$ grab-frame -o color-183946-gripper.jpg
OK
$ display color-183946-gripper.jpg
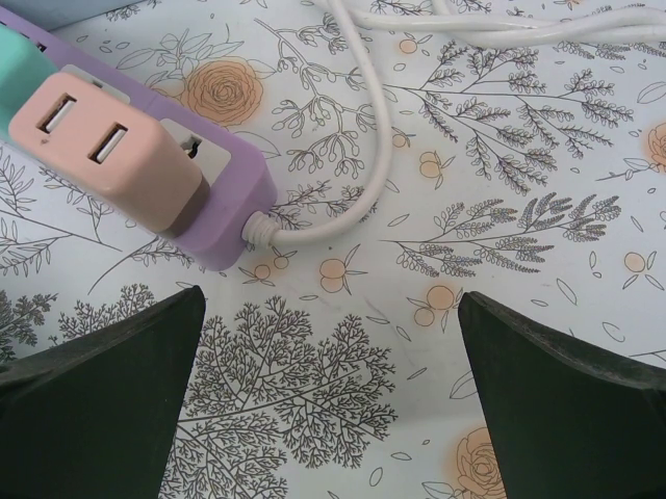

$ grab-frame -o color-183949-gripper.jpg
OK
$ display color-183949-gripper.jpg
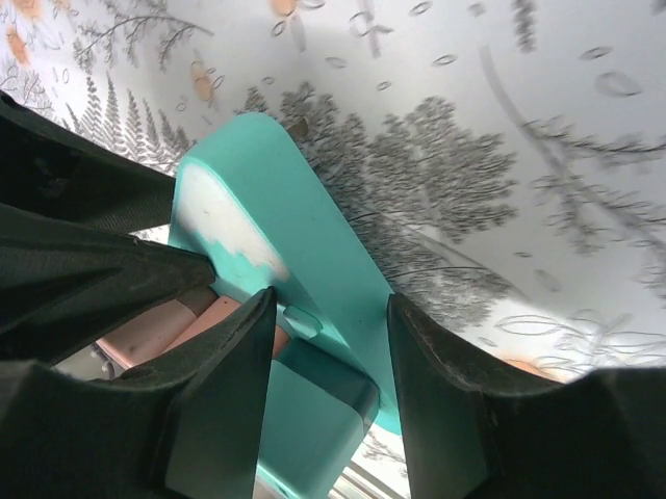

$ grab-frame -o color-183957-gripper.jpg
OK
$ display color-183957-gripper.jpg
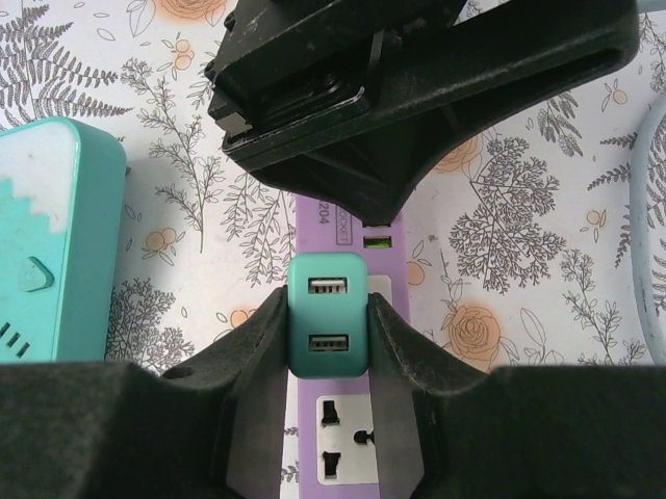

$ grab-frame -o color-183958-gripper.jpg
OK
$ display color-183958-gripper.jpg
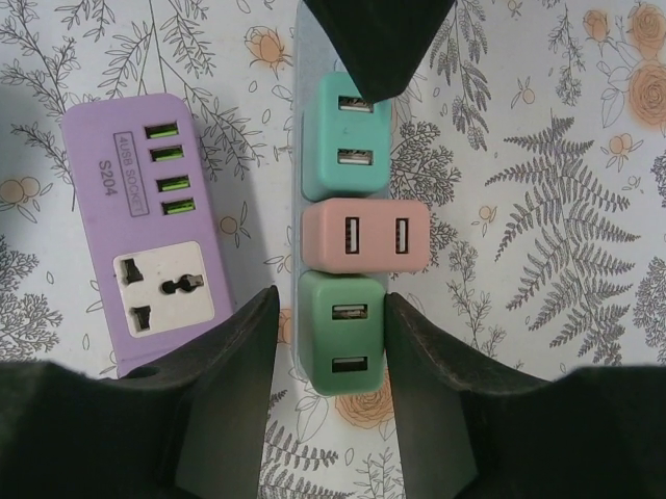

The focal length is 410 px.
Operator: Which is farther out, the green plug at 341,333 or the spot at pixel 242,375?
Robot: The green plug at 341,333
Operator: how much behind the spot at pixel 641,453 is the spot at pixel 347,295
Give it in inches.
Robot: 4.3 inches
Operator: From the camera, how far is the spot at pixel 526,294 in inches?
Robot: 9.3 inches
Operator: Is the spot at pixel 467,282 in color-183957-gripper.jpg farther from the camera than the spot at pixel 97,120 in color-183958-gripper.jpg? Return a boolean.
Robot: True
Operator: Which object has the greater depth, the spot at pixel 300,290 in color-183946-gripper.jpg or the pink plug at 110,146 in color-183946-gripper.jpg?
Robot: The spot at pixel 300,290 in color-183946-gripper.jpg
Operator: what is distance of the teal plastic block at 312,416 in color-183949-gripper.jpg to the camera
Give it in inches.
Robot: 5.5 inches
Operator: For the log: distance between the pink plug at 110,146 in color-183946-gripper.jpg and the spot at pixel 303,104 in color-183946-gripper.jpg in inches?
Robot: 4.3 inches
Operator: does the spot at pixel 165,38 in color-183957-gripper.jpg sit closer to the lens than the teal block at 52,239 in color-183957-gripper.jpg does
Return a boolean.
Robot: False
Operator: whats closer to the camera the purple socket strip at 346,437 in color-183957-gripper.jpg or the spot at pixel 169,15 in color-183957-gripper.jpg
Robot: The purple socket strip at 346,437 in color-183957-gripper.jpg
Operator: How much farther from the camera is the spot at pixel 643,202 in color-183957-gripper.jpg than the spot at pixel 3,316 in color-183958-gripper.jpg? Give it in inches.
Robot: 1.5 inches
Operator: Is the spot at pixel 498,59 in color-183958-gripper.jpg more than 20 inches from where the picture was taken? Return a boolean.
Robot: False
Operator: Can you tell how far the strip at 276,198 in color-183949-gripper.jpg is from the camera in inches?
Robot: 5.1 inches
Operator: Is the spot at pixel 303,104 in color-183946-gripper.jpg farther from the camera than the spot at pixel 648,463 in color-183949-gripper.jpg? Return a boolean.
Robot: True
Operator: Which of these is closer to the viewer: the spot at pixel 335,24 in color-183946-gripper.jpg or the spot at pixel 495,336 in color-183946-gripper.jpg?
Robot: The spot at pixel 495,336 in color-183946-gripper.jpg
